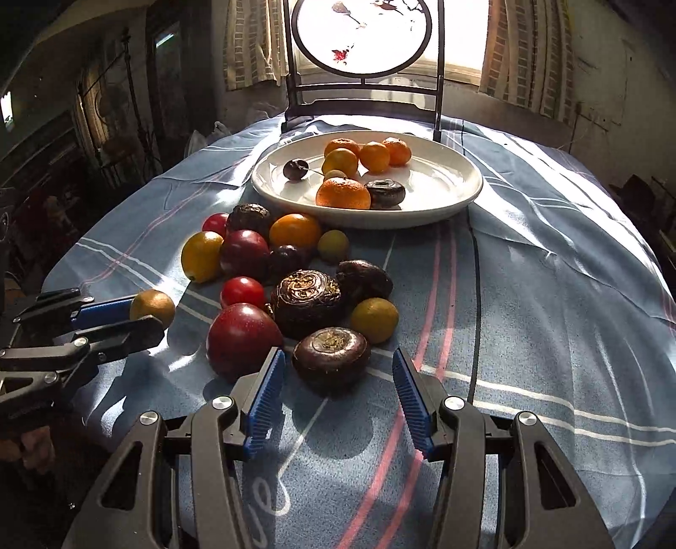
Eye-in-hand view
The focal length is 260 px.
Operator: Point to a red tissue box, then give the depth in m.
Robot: Not in this picture
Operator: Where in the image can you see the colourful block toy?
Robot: Not in this picture
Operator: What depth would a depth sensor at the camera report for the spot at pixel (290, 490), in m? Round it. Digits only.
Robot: 0.08
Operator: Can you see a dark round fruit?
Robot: Yes
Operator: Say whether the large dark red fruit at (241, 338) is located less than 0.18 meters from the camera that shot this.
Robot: Yes
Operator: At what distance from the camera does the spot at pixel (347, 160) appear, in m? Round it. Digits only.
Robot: 0.26
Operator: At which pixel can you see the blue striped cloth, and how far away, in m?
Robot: (528, 296), 0.16 meters
